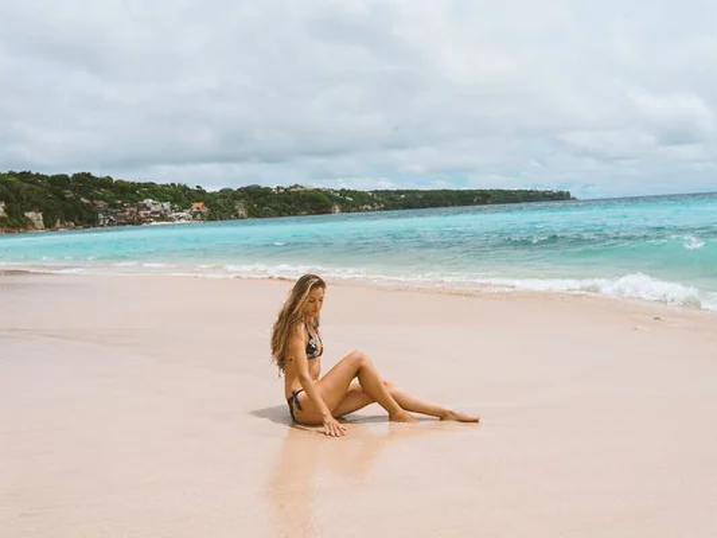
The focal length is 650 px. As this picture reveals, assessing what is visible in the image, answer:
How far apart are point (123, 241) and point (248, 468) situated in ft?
179

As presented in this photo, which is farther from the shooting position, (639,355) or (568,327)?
(568,327)

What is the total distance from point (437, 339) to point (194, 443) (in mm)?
4619

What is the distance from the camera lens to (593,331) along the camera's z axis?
868 cm

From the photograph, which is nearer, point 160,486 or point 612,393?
point 160,486

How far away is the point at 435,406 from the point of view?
489 cm

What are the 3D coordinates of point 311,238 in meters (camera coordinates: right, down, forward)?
(-3.21, -2.06, 44.10)

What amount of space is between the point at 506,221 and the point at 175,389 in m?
50.3

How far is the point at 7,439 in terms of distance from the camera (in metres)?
4.16

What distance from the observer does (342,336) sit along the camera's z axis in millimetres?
8764

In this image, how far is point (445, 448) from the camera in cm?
412

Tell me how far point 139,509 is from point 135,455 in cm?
86

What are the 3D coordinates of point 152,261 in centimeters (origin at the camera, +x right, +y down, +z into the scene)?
(-926, -33, 2924)

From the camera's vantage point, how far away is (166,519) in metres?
2.99

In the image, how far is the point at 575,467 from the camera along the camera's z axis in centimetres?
372

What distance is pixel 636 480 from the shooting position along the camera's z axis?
349 centimetres

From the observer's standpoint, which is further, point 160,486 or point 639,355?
point 639,355

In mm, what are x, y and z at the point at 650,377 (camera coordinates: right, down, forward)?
(2827, 1049, 6195)

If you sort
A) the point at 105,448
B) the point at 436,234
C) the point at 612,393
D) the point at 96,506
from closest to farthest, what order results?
the point at 96,506
the point at 105,448
the point at 612,393
the point at 436,234

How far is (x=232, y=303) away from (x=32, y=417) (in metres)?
7.96

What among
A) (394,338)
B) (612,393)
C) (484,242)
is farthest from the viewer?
(484,242)

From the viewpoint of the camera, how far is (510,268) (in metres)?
18.2

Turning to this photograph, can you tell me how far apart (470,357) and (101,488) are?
4712mm
